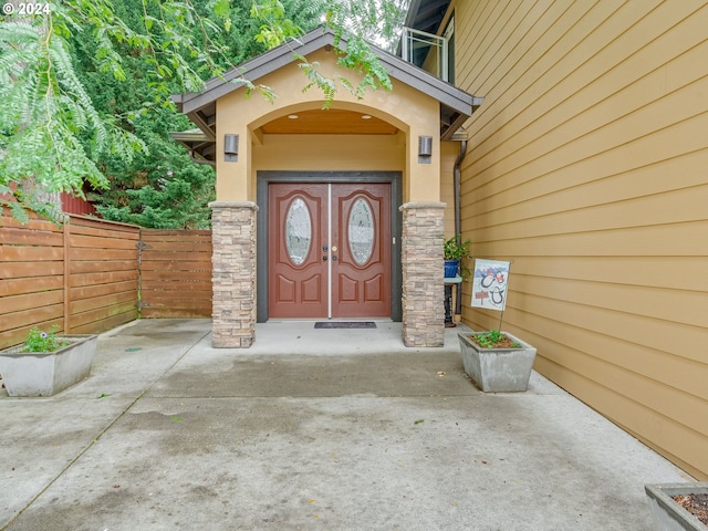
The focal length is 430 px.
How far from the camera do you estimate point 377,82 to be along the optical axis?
452 centimetres

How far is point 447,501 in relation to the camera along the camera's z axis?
1.88 meters

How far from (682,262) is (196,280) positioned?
6160 mm

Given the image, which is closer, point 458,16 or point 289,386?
point 289,386

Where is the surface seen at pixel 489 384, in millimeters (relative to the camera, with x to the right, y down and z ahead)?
(1023, 898, 3264)

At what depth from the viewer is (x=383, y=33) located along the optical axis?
4.30 m

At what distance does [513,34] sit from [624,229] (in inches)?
106

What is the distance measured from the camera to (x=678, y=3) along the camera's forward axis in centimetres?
221

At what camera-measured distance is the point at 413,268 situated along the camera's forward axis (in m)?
4.64

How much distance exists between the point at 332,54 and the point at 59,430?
4087mm

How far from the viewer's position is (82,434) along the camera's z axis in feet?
8.35

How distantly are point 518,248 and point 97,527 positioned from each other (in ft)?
12.5

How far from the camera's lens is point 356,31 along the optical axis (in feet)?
12.1

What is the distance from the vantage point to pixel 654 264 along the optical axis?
2373 millimetres

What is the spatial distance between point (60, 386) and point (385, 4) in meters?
3.95

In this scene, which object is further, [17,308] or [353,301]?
[353,301]

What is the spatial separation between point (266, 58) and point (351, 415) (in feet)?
11.8

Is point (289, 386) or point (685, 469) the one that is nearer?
point (685, 469)

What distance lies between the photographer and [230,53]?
980 centimetres

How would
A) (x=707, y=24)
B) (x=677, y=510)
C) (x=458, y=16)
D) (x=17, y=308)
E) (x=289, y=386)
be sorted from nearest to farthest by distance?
(x=677, y=510) < (x=707, y=24) < (x=289, y=386) < (x=17, y=308) < (x=458, y=16)

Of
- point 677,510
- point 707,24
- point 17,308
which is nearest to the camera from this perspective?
point 677,510

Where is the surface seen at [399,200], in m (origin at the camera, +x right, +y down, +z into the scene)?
(0.67, -0.94, 6.30)

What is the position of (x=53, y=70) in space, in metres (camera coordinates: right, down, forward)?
(-1.45, -0.94, 2.08)
